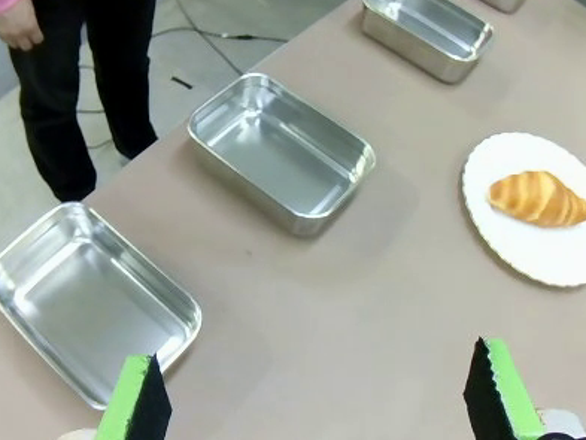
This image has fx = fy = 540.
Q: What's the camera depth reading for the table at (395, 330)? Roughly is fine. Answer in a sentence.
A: The camera is 529 millimetres from the table at (395, 330).
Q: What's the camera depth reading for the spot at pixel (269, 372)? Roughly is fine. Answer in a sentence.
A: The camera is 489 millimetres from the spot at pixel (269, 372).
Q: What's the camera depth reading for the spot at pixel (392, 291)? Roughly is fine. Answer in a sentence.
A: The camera is 552 millimetres from the spot at pixel (392, 291).
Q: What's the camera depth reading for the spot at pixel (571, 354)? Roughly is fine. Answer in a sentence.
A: The camera is 540 millimetres from the spot at pixel (571, 354).
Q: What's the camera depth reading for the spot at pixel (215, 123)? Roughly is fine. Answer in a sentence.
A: The camera is 593 millimetres from the spot at pixel (215, 123).
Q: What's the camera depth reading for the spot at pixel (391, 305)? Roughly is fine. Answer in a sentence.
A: The camera is 544 millimetres from the spot at pixel (391, 305).
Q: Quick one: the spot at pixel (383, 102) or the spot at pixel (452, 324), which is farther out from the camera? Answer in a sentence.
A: The spot at pixel (383, 102) is farther.
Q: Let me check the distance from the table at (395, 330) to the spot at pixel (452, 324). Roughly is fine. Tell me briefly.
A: Straight line: 64 millimetres.
